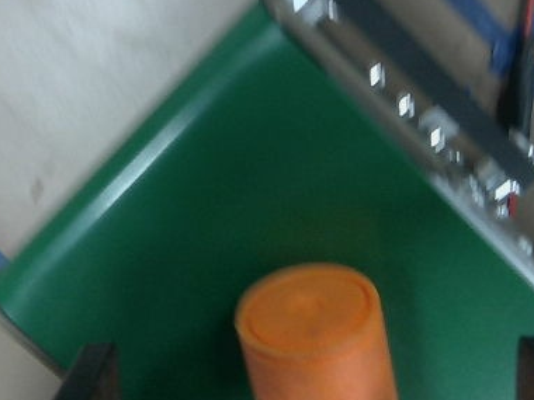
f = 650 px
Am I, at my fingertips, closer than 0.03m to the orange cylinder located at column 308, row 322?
no
